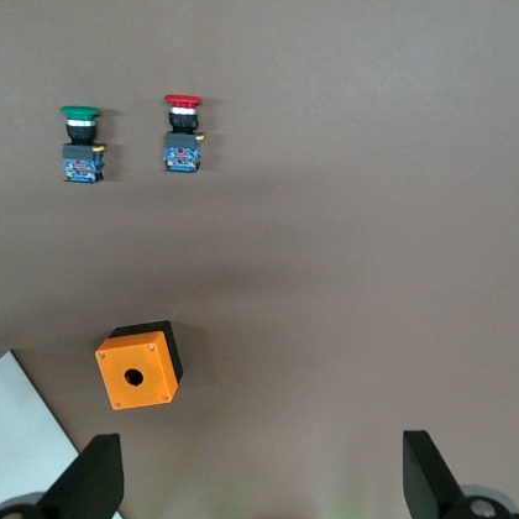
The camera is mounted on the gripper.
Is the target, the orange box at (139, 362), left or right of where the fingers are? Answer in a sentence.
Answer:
Measured against the claw, the orange box at (139, 362) lies left.
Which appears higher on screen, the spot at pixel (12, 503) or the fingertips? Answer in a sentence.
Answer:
The fingertips are higher in the picture.
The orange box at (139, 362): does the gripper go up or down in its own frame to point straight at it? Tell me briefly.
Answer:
Shift down.
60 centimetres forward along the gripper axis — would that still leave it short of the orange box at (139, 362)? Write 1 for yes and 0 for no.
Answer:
0
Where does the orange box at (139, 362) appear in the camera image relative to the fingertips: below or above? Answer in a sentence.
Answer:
In the camera image, the orange box at (139, 362) is above the fingertips.
